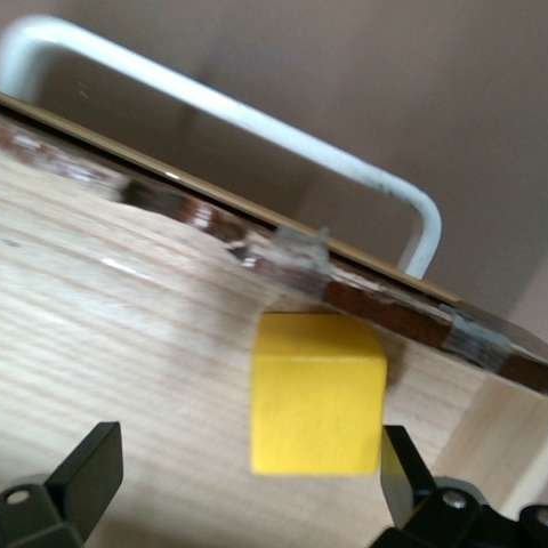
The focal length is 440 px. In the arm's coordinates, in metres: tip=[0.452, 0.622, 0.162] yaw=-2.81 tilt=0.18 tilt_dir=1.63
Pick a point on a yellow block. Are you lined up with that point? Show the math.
Yellow block: pixel (319, 394)
Going straight down, the gripper lands at: (255, 436)
Offset right in the picture ≈ 0.024 m
Offset up in the picture ≈ 0.019 m
Picture right, in the arm's axes = (cos(yaw), sin(yaw)) = (cos(-2.81), sin(-2.81)) = (-0.946, -0.326)
Picture up, in the arm's axes = (-sin(yaw), cos(yaw)) = (0.326, -0.946)
Move = offset right × picture right + offset up × picture up = 0.024 × (-0.946, -0.326) + 0.019 × (0.326, -0.946) = (-0.017, -0.026) m
Target = tip + move = (0.452, 0.622) + (-0.017, -0.026) = (0.435, 0.596) m
Length of the move = √((-0.017)² + (-0.026)²) = 0.031 m
Lined up (within 0.02 m)? 0.031 ≥ 0.02, so no
